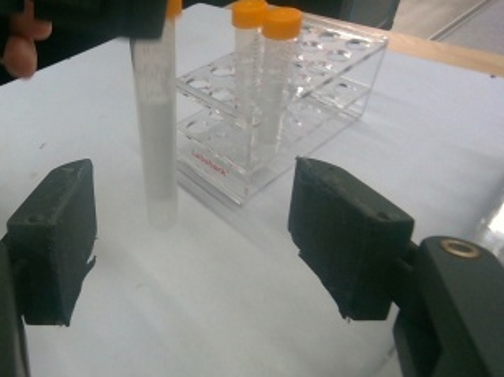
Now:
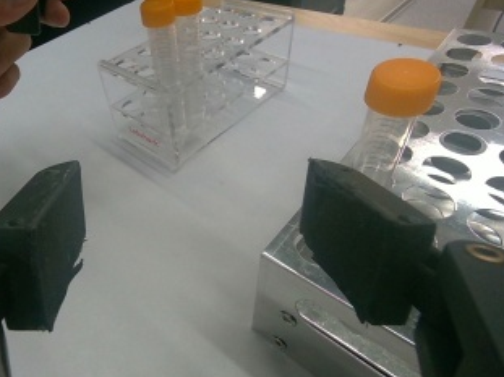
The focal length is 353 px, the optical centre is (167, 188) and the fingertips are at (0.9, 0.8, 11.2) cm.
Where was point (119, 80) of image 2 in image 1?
[189, 100]
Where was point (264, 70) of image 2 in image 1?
[344, 98]
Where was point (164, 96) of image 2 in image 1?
[241, 123]
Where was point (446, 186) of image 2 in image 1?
out of view
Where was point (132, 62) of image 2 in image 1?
[204, 81]
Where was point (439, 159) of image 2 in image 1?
out of view
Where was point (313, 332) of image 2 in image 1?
out of view
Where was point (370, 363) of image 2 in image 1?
out of view
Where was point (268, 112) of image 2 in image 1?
[343, 144]
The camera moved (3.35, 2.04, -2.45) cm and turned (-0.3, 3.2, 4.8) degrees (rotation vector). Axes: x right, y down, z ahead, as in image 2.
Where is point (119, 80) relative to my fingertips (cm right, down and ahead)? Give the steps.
Match in image 1: (189, 100)
Lens distortion: small
Corrected for the turn = (189, 100) rotated by (0.3, -3.2, -4.8) degrees = (162, 97)
Disparity in x = 162 − 119 = 43 px
Pixels from centre = 162 − 167 = -5 px
Depth = (focal length × move right − pixels from centre × move ahead) / disparity = (353 × 3.35 − (-5) × (-2.45)) / 43 = (1182.55 − 12.25) / 43 = 1170.3 / 43 = 27.2 cm
Right of the camera = (x − centre x) × depth / focal length = (119 − 167) × 27.2 / 353 = -3.7 cm
Down from the camera = (y − centre y) × depth / focal length = (80 − 188) × 27.2 / 353 = -8.3 cm
Offset = (right, down, depth) − fingertips = (-3.7, -8.3, 27.2) − (0.9, 0.8, 11.2) = (-4.6, -9.1, 16.0) cm
If I closed now, would that point be between the fingertips? no
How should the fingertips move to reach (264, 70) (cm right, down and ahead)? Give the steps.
Match in image 1: (344, 98)
Lens distortion: small
Corrected for the turn = (344, 98) rotated by (0.3, -3.2, -4.8) degrees = (312, 85)
Disparity in x = 312 − 264 = 48 px
Pixels from centre = 312 − 167 = 145 px
Depth = (focal length × move right − pixels from centre × move ahead) / disparity = (353 × 3.35 − 145 × (-2.45)) / 48 = (1182.55 − (-355.25)) / 48 = 1537.8 / 48 = 32.0 cm
Right of the camera = (x − centre x) × depth / focal length = (264 − 167) × 32.0 / 353 = 8.8 cm
Down from the camera = (y − centre y) × depth / focal length = (70 − 188) × 32.0 / 353 = -10.7 cm
Offset = (right, down, depth) − fingertips = (8.8, -10.7, 32.0) − (0.9, 0.8, 11.2) = (7.9, -11.5, 20.8) cm
If I closed now, would that point be between the fingertips? no
